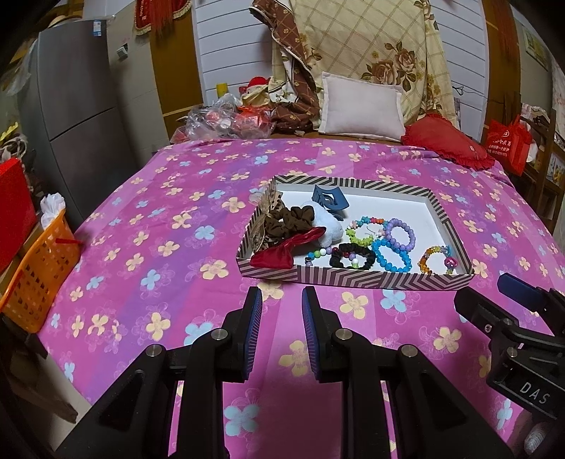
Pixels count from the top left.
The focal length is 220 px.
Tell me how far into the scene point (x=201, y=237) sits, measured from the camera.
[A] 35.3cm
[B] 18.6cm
[A] 35.3cm
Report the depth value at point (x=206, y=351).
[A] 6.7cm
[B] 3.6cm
[A] 6.7cm
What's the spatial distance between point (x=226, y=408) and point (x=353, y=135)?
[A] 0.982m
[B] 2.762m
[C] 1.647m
[A] 0.982m
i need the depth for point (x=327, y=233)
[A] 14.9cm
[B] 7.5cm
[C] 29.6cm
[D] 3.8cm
[C] 29.6cm
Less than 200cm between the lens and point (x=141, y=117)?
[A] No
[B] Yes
[B] Yes
